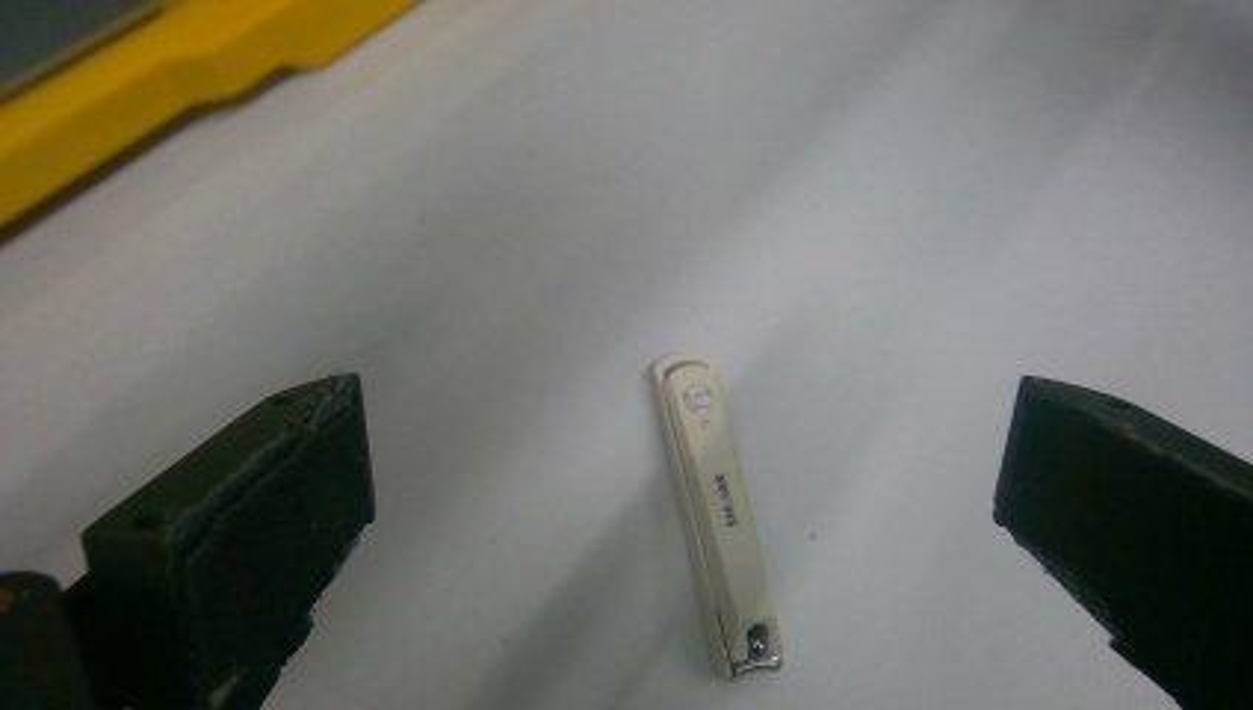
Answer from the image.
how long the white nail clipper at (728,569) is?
Approximately 72 mm
